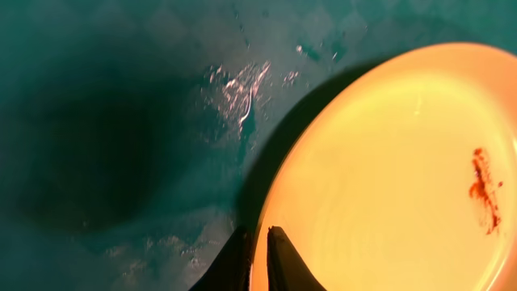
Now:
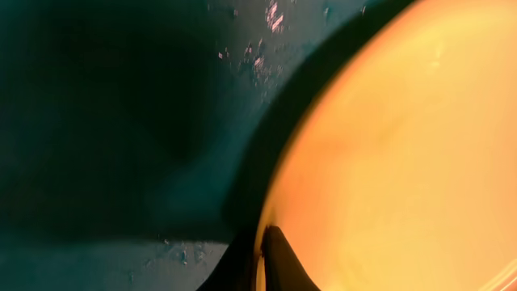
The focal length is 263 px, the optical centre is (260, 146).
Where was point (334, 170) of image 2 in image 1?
[373, 187]
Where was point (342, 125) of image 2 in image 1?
[378, 154]
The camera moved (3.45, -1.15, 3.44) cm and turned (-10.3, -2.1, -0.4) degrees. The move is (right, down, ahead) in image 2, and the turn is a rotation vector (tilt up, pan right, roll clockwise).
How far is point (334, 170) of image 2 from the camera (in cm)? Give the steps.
Match in image 1: (373, 187)
Lens distortion: small
Corrected for the turn = (373, 187) rotated by (10.3, 2.1, 0.4) degrees = (383, 140)
Disparity in x = 383 - 334 = 49 px
Pixels from centre = 383 - 260 = 123 px
Depth = (focal length * move right - pixels from centre * move ahead) / disparity = (263 * 3.45 - 123 * 3.44) / 49 = (907.35 - 423.12) / 49 = 484.23 / 49 = 9.9 cm
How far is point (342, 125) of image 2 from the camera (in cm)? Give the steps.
Match in image 1: (378, 154)
Lens distortion: small
Corrected for the turn = (378, 154) rotated by (10.3, 2.1, 0.4) degrees = (391, 107)
Disparity in x = 391 - 342 = 49 px
Pixels from centre = 391 - 260 = 131 px
Depth = (focal length * move right - pixels from centre * move ahead) / disparity = (263 * 3.45 - 131 * 3.44) / 49 = (907.35 - 450.64) / 49 = 456.71 / 49 = 9.3 cm
